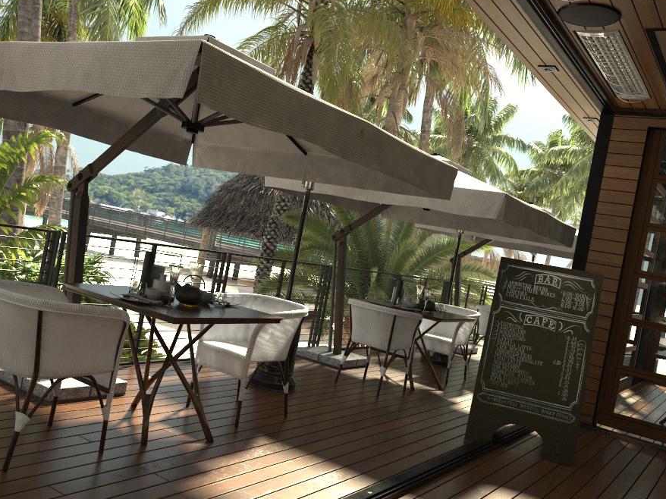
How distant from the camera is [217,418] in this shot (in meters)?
4.34

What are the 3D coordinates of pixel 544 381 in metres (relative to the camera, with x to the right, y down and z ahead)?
(1.56, 0.98, 5.03)

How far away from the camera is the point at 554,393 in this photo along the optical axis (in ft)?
16.4

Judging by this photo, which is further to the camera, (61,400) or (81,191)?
(81,191)

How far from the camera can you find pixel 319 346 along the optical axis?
7.48 m

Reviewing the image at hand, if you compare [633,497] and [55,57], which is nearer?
[55,57]

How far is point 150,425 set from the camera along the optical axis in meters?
3.95

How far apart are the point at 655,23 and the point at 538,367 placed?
2.49 meters

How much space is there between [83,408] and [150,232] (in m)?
38.5

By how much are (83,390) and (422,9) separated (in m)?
14.9

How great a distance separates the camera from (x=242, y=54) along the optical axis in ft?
12.4

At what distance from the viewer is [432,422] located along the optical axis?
5.37 metres

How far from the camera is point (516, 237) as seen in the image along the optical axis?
7.53 meters

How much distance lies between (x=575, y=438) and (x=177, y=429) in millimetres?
2816

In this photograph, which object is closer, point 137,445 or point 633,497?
point 137,445

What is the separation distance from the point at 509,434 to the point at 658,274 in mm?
2200

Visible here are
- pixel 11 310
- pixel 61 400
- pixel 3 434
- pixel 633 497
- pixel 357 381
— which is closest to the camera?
pixel 11 310

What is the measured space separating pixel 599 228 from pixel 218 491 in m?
4.64

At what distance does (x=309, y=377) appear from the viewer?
20.3 feet

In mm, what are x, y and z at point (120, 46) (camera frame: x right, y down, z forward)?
(-813, -775, 2546)

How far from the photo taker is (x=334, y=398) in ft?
18.1

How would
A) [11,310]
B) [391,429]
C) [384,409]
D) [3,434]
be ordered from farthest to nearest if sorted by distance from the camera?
1. [384,409]
2. [391,429]
3. [3,434]
4. [11,310]

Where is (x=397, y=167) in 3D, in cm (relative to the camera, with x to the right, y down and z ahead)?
(35, -45, 364)
